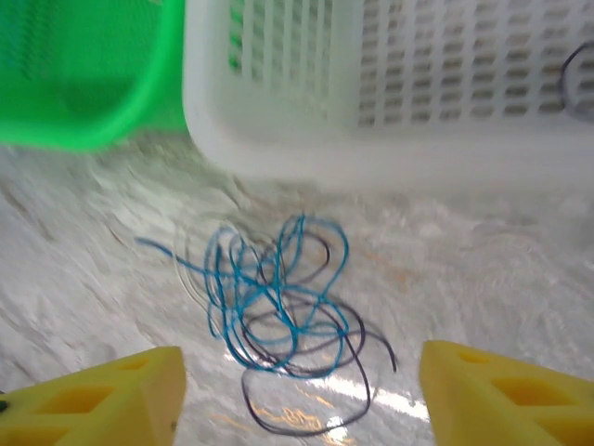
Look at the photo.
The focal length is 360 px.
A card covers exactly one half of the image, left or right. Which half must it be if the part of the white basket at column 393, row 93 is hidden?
right
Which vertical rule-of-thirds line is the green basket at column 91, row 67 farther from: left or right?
right
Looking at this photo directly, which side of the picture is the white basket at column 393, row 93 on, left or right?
right
